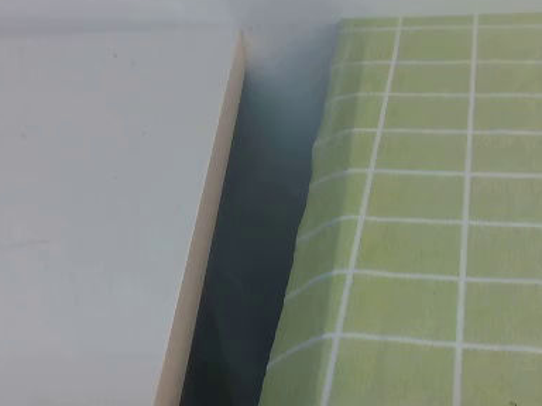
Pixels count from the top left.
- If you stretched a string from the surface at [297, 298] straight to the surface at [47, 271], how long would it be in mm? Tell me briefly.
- 135 mm
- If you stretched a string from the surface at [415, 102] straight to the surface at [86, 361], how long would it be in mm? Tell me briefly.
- 238 mm
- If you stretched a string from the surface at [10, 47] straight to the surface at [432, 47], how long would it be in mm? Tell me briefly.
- 314 mm
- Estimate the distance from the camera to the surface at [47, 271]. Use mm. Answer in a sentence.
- The surface at [47, 271] sits about 432 mm away.
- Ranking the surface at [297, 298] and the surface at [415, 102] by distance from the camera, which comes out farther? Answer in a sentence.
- The farther one is the surface at [415, 102].
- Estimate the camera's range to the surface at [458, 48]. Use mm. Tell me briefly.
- Roughly 540 mm from the viewpoint.
